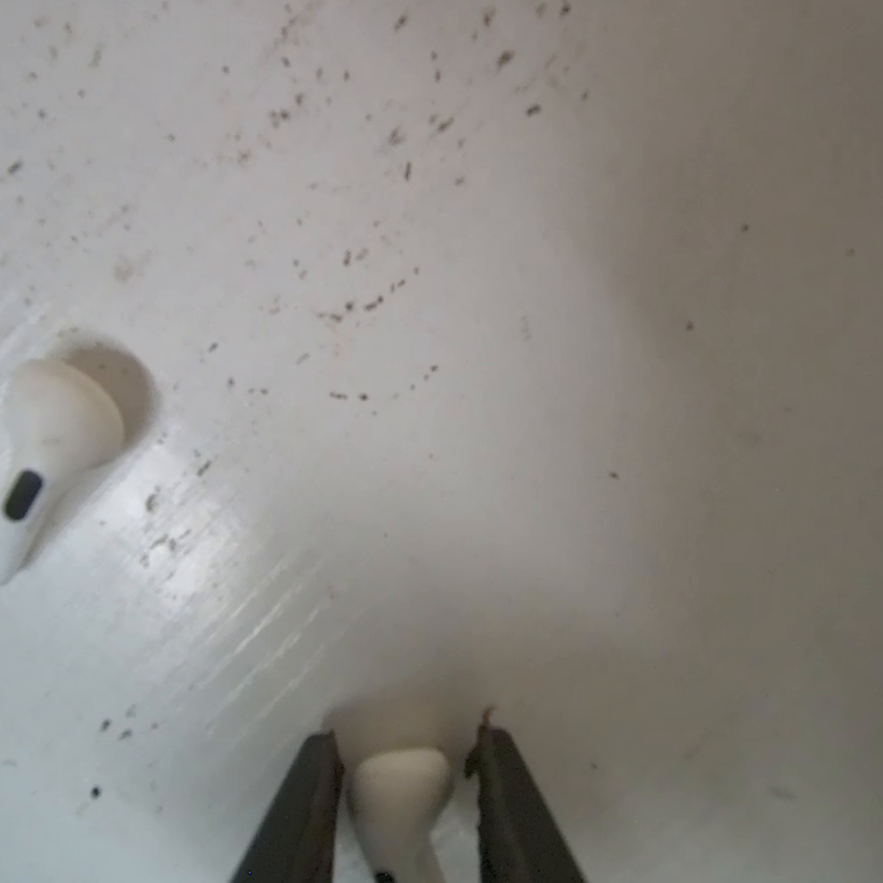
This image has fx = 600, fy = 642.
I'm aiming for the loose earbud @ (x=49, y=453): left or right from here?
Left
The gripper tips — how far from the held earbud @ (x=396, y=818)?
About 0.3 in
